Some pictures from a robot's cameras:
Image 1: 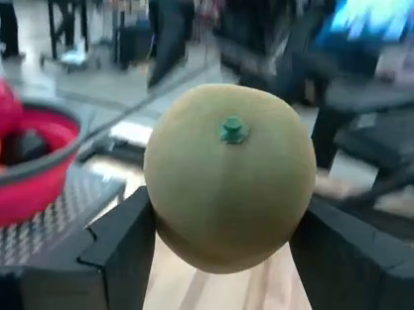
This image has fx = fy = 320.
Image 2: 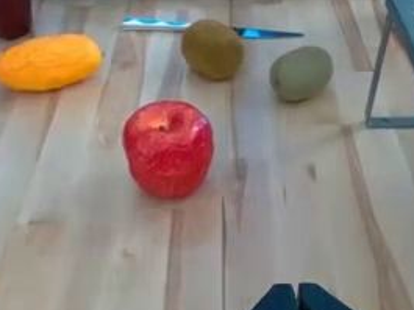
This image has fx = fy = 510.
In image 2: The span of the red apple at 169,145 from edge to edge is 0.07 m.
